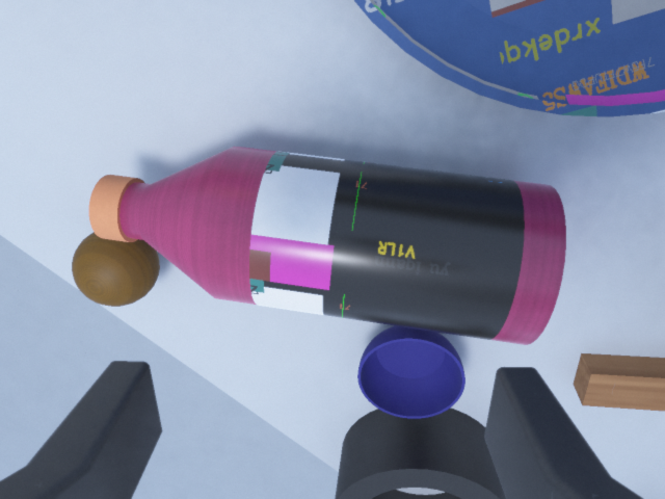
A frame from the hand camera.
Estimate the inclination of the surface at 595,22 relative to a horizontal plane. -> 0°
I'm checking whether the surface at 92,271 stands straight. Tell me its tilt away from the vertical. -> 67°
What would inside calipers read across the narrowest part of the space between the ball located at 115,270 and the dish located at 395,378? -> 11.9cm
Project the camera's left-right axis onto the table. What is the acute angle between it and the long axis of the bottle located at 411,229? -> 5°
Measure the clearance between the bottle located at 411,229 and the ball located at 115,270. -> 0.9cm
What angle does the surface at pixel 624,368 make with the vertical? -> 0°
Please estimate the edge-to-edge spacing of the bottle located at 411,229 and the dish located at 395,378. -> 2.3cm
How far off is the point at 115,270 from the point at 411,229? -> 14.9cm
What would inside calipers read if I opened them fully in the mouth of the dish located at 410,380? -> 5.5cm
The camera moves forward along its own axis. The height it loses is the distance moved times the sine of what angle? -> 60°
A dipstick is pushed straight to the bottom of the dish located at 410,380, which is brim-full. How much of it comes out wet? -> 2.2cm
